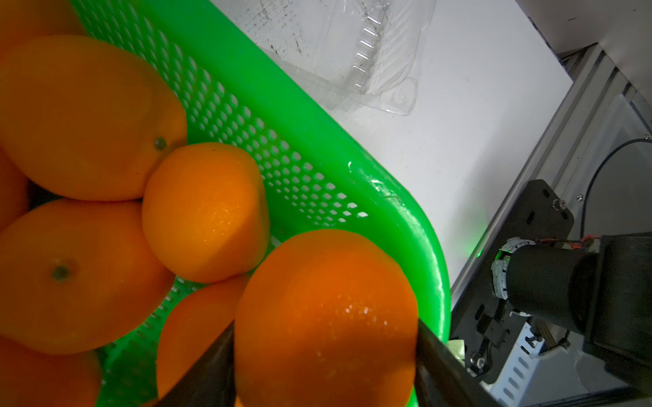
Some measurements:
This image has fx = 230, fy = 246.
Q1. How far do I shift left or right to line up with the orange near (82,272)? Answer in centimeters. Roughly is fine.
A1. From here, 11 cm to the left.

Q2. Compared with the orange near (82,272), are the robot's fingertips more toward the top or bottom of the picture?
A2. The robot's fingertips are closer to the bottom edge than the orange near (82,272).

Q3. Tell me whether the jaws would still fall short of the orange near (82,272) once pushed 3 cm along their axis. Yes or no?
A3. no

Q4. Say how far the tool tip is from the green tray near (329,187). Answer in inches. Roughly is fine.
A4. The gap is 2 in.

